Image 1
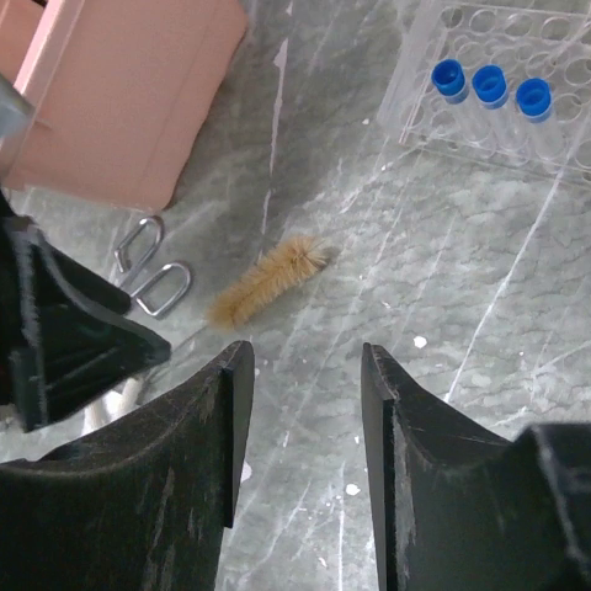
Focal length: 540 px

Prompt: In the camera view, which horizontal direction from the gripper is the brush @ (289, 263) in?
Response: left

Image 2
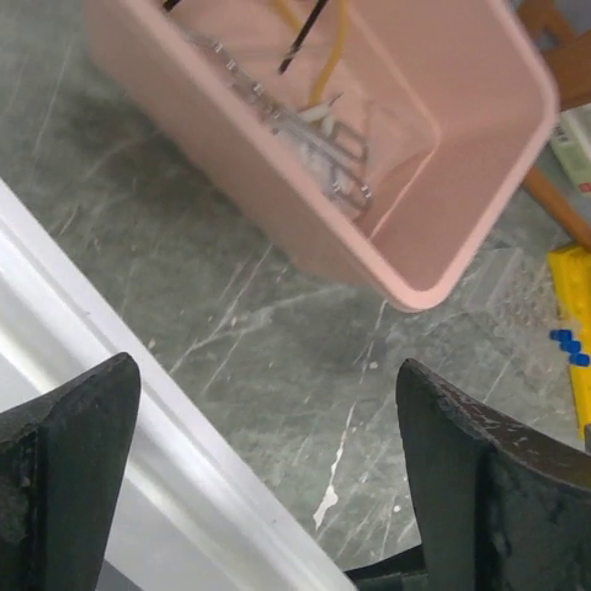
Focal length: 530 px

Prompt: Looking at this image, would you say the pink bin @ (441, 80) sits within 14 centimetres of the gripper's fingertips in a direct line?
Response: no

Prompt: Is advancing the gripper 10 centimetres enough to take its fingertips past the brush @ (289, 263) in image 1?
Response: no

